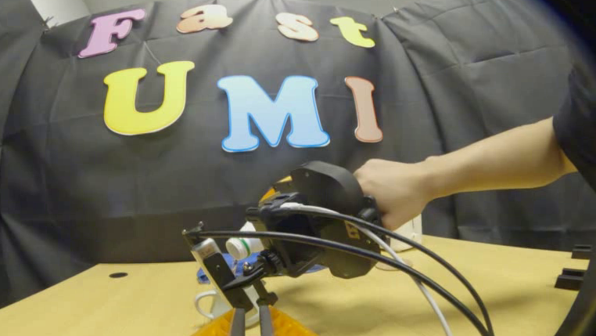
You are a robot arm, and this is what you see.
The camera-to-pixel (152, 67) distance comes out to 30.9 in.
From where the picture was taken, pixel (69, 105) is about 25.5 in away.
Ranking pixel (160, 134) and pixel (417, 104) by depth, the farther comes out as pixel (417, 104).
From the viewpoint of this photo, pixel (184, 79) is 31.6 in away.
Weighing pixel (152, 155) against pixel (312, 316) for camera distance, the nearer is pixel (312, 316).
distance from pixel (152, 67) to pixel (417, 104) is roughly 44.7 in
